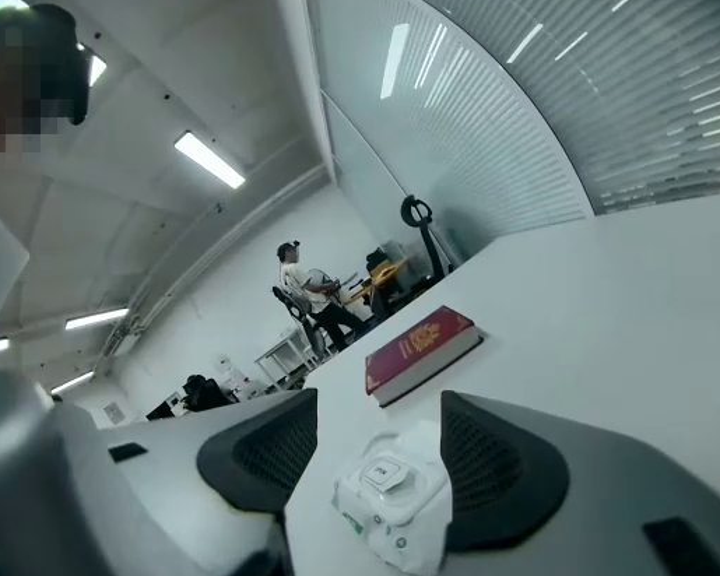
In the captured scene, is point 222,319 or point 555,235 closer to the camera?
point 555,235

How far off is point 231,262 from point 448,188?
4121 mm

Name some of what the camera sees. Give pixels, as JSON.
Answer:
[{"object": "pack", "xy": [393, 488]}]

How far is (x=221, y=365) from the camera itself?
393.3 centimetres

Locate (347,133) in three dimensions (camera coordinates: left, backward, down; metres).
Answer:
(0.127, -1.607, -1.345)

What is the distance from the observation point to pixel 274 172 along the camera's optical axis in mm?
3532

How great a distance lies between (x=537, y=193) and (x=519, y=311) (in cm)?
48.0

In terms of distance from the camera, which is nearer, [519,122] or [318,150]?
[519,122]

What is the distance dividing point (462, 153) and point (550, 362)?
0.837 meters

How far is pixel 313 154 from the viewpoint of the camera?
11.541ft

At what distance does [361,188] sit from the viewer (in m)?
2.391

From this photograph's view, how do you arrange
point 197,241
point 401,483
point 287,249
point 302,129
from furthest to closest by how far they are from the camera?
point 197,241 > point 302,129 > point 287,249 > point 401,483

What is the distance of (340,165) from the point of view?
8.295ft

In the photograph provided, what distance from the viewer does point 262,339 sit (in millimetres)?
3958

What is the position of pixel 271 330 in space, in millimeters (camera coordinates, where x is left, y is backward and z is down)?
(1728, -3956, 828)

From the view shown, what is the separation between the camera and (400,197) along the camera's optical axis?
1.571 meters

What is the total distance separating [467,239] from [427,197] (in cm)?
36.6

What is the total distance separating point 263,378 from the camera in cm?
402.3
